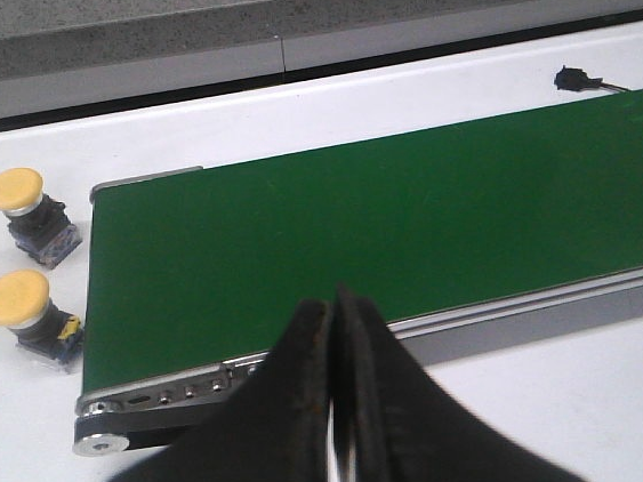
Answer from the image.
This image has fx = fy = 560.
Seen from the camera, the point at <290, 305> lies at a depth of 13.2 inches.
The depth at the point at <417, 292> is 13.2 inches.
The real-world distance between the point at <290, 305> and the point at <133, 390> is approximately 3.8 inches.
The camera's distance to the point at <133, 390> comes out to 12.2 inches.
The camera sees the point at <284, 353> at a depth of 3.6 inches.
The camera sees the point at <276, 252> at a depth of 14.1 inches.
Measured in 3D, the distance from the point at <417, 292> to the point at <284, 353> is 9.9 inches.
